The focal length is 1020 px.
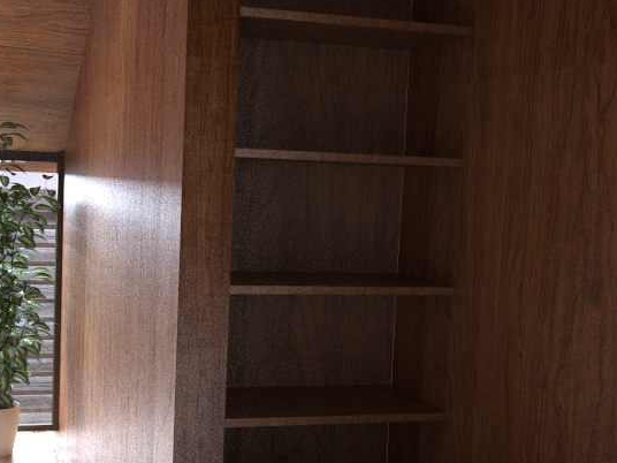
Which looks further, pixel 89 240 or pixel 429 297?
pixel 89 240

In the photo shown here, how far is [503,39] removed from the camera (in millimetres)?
2846

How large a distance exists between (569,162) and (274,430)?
137cm

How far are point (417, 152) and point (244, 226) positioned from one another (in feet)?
1.99

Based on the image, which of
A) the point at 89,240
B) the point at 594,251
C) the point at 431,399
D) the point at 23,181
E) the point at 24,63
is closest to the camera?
the point at 594,251

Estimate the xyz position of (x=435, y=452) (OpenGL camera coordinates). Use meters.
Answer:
(0.39, -0.68, -3.14)

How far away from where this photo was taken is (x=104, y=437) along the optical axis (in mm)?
4004

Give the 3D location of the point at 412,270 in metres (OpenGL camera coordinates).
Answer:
(0.34, -0.13, -3.33)

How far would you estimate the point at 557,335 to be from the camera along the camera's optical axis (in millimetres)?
2551

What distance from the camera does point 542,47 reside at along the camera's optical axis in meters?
2.66

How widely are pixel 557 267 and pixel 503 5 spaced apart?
2.52 ft

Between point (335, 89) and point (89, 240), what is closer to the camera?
point (335, 89)

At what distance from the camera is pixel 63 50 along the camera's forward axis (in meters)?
4.79

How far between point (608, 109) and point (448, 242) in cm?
82

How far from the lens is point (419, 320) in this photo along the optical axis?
10.7ft

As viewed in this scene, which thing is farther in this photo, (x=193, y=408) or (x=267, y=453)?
(x=267, y=453)

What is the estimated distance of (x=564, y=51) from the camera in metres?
2.57

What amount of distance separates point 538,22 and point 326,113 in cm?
84

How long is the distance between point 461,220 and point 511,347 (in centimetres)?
46

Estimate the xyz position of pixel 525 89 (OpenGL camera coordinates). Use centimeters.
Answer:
(57, 37, -273)

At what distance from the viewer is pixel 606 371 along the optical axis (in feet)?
7.76

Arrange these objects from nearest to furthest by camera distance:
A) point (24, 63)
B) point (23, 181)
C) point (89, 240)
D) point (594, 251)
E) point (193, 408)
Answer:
1. point (594, 251)
2. point (193, 408)
3. point (89, 240)
4. point (24, 63)
5. point (23, 181)

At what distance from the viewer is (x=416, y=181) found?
3.33 metres
